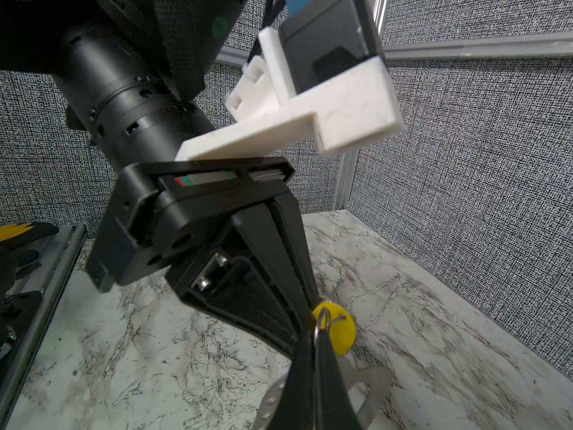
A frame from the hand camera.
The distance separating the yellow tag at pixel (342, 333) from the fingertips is 0.02 meters.
